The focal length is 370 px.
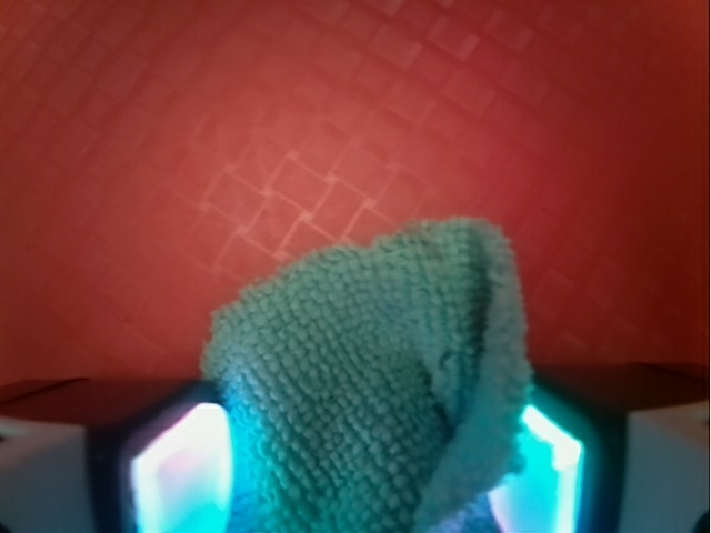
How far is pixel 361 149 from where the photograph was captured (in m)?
0.100

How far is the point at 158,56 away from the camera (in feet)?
0.333

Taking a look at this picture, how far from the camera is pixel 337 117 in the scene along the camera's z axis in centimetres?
10.1

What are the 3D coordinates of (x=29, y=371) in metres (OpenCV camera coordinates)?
(-0.089, 0.029, 0.098)

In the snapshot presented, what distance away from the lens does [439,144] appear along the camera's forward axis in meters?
0.100

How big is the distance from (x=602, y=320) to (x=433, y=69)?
0.085m

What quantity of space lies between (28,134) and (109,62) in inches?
1.29

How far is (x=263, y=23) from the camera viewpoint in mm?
102

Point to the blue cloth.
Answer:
(378, 389)

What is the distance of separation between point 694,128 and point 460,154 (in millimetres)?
77

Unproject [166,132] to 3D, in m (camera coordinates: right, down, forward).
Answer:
(-0.048, -0.039, 0.101)

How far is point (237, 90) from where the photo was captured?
10.1 centimetres

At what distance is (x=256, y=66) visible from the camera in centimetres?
10.1

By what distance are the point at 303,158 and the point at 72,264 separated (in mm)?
72

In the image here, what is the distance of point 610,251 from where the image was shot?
0.099 metres
